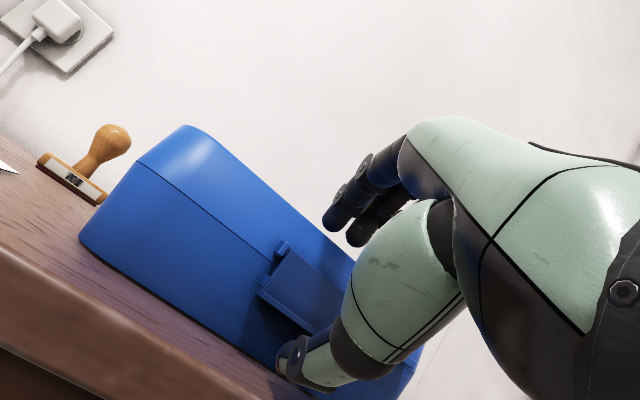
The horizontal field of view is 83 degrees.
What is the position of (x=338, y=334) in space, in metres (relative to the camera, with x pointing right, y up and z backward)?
(0.006, -0.041, -0.109)

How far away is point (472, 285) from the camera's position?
0.07 meters

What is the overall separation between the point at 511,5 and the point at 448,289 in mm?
963

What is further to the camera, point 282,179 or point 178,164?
point 282,179

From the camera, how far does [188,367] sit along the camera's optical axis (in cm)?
11.6

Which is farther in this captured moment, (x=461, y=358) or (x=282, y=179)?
(x=461, y=358)

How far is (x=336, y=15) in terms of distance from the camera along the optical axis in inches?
24.57

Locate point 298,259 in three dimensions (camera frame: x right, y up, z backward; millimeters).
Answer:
(-11, -29, -176)

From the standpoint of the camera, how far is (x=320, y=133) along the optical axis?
60.9 cm

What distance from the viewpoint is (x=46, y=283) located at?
3.93 inches

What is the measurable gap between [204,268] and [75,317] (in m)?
0.07

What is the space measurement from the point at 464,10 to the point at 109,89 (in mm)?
694

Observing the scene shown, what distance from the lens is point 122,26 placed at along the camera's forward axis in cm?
48.1

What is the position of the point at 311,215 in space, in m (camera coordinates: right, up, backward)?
(-0.014, -0.026, -0.600)

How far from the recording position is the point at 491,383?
0.79 m

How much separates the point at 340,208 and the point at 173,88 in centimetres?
41.3

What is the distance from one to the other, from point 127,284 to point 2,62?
17.71 inches

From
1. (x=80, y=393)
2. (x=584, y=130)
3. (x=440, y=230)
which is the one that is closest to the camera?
(x=440, y=230)

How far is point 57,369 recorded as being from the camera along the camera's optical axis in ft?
0.33

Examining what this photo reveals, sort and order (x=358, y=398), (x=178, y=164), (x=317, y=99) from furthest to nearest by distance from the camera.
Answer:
(x=317, y=99)
(x=358, y=398)
(x=178, y=164)

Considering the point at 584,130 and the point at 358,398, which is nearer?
the point at 358,398

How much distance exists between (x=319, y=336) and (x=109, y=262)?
0.10m

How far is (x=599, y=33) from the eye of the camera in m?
0.98
